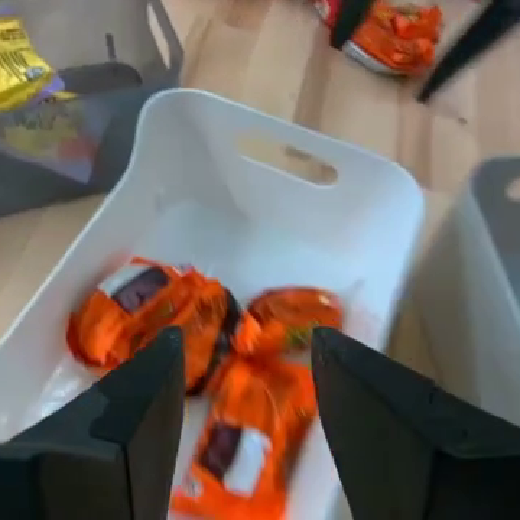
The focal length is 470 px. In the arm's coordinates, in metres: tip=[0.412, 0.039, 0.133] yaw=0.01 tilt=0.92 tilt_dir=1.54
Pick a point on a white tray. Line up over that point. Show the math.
White tray: pixel (377, 217)
Spot straight below the gripper: (220, 446)
Offset right in the image ~ 0.077 m
Offset up in the image ~ 0.100 m
Image right, in the arm's axes = (cos(yaw), sin(yaw)) = (cos(0.01), sin(0.01)) = (1.000, 0.010)
Image up, in the arm's axes = (-sin(yaw), cos(yaw)) = (-0.010, 1.000)
Move = offset right * image right + offset up * image up = 0.077 * (1.000, 0.010) + 0.100 * (-0.010, 1.000) = (0.076, 0.101) m
Target = tip + move = (0.412, 0.039) + (0.076, 0.101) = (0.488, 0.140) m
Length of the move = sqrt(0.076**2 + 0.101**2) = 0.126 m
Lined up to begin with (within 0.02 m)? 0.126 >= 0.02, so no
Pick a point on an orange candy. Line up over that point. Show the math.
Orange candy: pixel (162, 309)
Spot straight below the gripper: (220, 446)
Offset right in the image ~ -0.028 m
Offset up in the image ~ 0.064 m
Image right, in the arm's axes = (cos(yaw), sin(yaw)) = (cos(0.01), sin(0.01)) = (1.000, 0.010)
Image up, in the arm's axes = (-sin(yaw), cos(yaw)) = (-0.010, 1.000)
Move = offset right * image right + offset up * image up = -0.028 * (1.000, 0.010) + 0.064 * (-0.010, 1.000) = (-0.029, 0.064) m
Target = tip + move = (0.412, 0.039) + (-0.029, 0.064) = (0.383, 0.103) m
Length of the move = sqrt((-0.029)**2 + 0.064**2) = 0.070 m
Lined up to begin with (within 0.02 m)? 0.070 >= 0.02, so no
